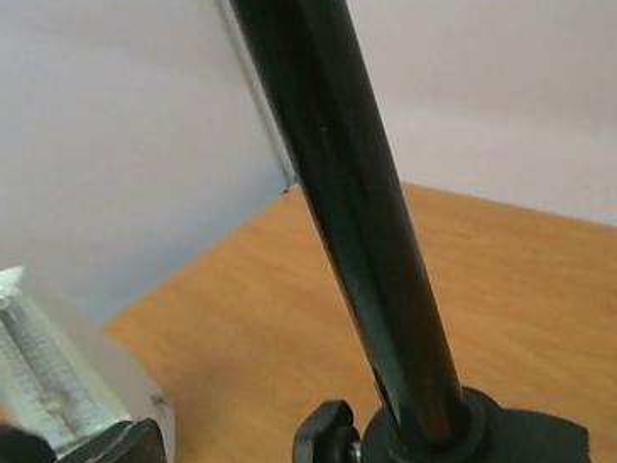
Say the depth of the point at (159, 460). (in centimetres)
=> Close to 9.9 cm.
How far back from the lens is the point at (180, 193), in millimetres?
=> Around 904 mm.
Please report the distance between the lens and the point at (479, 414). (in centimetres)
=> Looks like 16.4 cm.
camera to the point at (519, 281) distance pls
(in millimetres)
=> Approximately 610 mm.
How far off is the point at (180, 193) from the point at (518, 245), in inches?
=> It comes to 18.0 in.
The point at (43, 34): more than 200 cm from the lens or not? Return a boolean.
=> false
